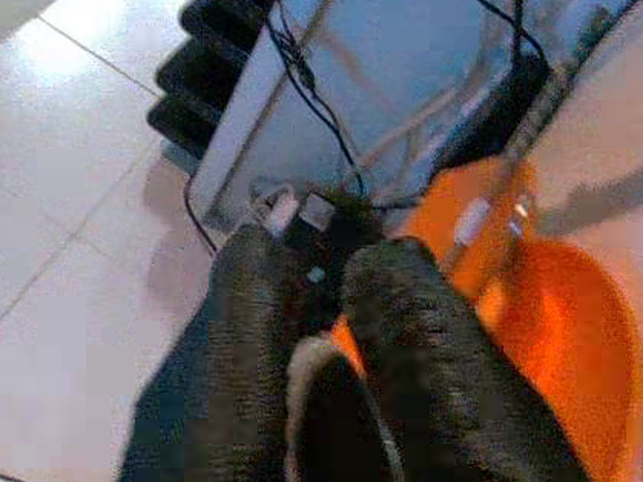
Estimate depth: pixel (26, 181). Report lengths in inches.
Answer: Roughly 32.4 inches.
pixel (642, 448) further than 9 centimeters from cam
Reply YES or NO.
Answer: YES.
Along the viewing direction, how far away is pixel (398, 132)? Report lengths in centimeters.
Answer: 61.5 centimeters, roughly.
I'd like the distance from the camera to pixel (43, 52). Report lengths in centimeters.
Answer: It's roughly 90.8 centimeters from the lens.
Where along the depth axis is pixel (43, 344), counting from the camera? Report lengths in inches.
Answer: It's about 29.2 inches away.
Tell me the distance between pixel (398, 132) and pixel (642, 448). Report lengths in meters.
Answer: approx 0.440 meters
